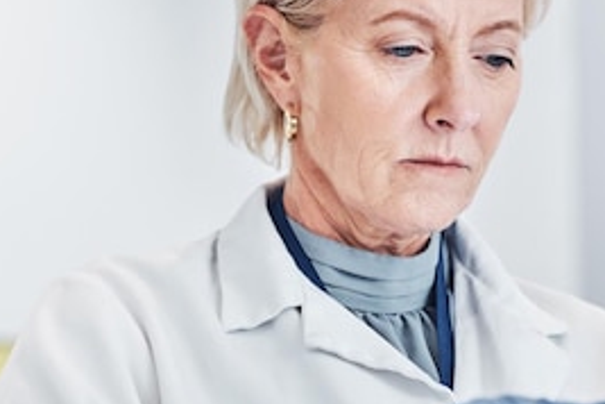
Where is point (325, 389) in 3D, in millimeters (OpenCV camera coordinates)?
(16, 135, 1090)

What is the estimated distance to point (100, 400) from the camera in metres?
1.02

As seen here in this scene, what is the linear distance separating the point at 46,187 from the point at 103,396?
351 millimetres

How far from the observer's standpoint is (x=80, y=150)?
4.40 feet

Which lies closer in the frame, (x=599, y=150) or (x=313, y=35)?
(x=313, y=35)

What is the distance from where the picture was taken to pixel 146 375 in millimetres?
1056

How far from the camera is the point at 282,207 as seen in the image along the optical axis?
1177 millimetres

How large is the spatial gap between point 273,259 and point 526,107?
39 centimetres

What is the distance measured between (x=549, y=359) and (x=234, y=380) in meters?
0.26

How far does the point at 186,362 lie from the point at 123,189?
31 cm

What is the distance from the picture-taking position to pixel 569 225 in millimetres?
1443

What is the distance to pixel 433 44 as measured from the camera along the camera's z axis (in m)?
1.11

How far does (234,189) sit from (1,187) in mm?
202

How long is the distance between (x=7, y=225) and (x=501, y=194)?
45 centimetres

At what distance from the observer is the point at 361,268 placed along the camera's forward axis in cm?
114

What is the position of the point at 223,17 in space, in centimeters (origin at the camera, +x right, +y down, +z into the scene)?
(-7, -16, 135)

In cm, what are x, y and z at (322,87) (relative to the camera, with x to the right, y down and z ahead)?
(1, -8, 113)

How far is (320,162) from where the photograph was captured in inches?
45.0

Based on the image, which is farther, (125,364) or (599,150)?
(599,150)

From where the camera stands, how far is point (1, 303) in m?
1.30

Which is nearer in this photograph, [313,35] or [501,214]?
[313,35]
